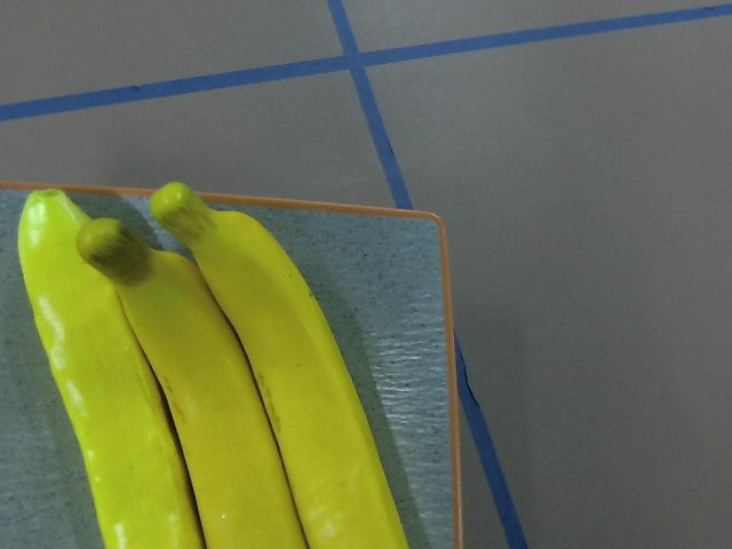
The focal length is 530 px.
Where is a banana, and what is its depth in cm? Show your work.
Pixel: (100, 368)
Endpoints: (58, 388), (145, 361)
Apparent size = sqrt((145 - 58)^2 + (388 - 361)^2) = 91 px
Physical size: about 3.3 cm
Distance = focal length * physical size / apparent size = 530 * 3.3 / 91 = 19.2 cm
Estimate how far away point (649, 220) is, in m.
0.357
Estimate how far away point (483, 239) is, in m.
0.329
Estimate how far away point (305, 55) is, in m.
0.338
